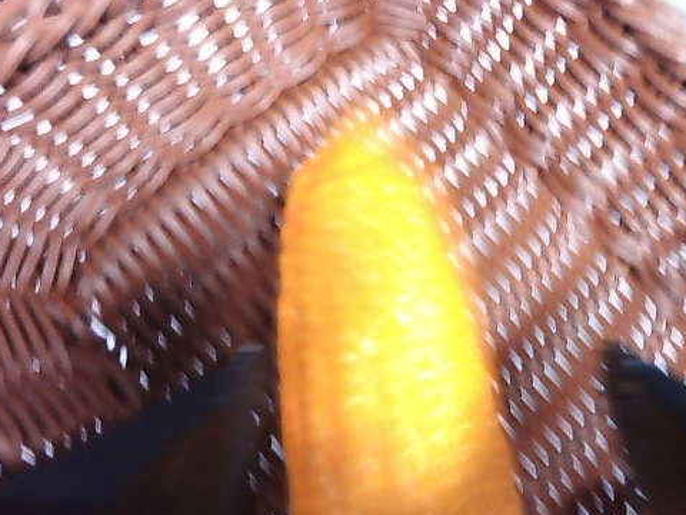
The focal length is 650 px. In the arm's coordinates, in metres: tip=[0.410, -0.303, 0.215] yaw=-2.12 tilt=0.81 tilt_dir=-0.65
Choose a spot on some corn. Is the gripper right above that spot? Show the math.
Corn: pixel (390, 375)
Where the gripper would land: (434, 366)
Offset right in the image: about -0.010 m
Offset up in the image: about -0.004 m
Image right, in the arm's axes = (cos(yaw), sin(yaw)) = (cos(-2.12), sin(-2.12)) = (-0.522, -0.853)
Image up, in the arm's axes = (-sin(yaw), cos(yaw)) = (0.853, -0.522)
Move = offset right * image right + offset up * image up = -0.010 * (-0.522, -0.853) + (-0.004) * (0.853, -0.522) = (0.002, 0.011) m
Goal = tip + move = (0.410, -0.303) + (0.002, 0.011) = (0.412, -0.292) m
Distance to move = sqrt(0.002^2 + 0.011^2) = 0.011 m
Lined up (within 0.02 m)? 0.011 < 0.02, so yes
